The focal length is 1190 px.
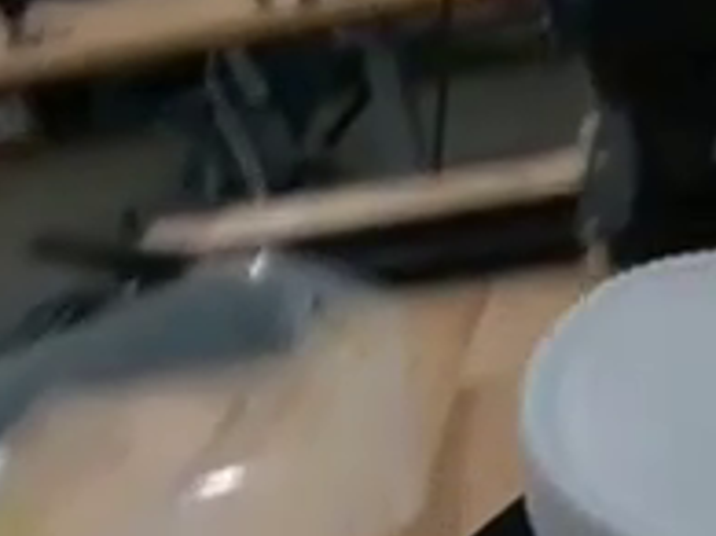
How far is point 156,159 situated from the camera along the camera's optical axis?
4355 mm

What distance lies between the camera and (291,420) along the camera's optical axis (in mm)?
555

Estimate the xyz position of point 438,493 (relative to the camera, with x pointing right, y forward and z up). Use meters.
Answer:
(0.034, 0.484, -0.092)

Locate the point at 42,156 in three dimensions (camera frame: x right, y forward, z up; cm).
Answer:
(-116.1, 493.5, 41.9)

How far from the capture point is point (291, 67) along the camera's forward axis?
149.15 inches

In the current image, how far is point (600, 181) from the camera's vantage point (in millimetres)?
684

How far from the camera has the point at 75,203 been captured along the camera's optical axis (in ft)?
13.711

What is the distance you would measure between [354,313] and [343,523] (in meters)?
0.092

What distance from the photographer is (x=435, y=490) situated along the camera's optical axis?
48.8 cm

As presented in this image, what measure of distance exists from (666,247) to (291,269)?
0.202 meters

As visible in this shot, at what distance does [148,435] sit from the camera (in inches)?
23.80

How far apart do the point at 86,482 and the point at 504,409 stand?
0.645 feet

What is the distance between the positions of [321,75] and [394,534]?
338.3cm

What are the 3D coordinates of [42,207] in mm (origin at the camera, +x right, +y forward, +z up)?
(-997, 4227, 191)

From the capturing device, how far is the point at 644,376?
2.56 inches

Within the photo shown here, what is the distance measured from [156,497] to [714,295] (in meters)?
0.501

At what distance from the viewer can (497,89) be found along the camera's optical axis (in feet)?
11.378

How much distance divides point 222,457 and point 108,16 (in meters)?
2.173
